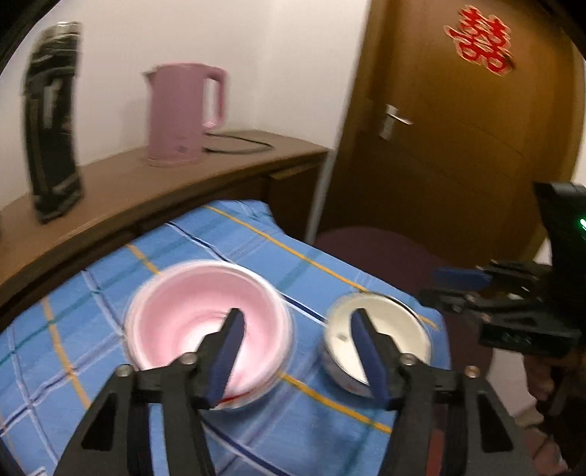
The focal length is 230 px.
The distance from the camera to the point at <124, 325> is 178mm.
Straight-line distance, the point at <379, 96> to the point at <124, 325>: 1057mm.
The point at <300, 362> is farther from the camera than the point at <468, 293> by 59mm.
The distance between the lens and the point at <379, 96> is 785mm.
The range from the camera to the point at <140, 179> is 364mm.
